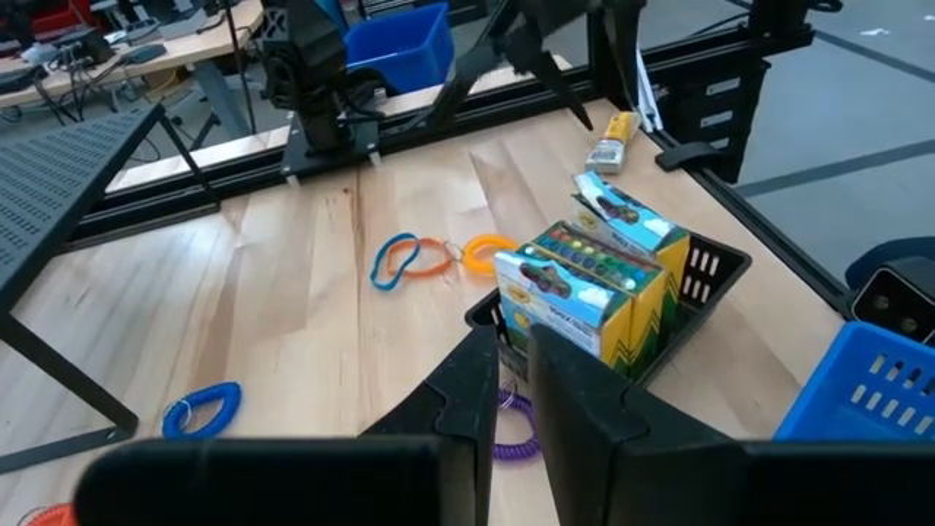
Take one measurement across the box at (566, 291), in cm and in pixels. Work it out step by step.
True size: about 9.1 cm
Edges: (497, 274), (660, 316)
Size in the image = sqrt((660 - 497)^2 + (316 - 274)^2) = 168 px
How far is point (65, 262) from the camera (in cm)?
56.7
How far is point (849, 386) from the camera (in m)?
0.259
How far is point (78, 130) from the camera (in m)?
0.472
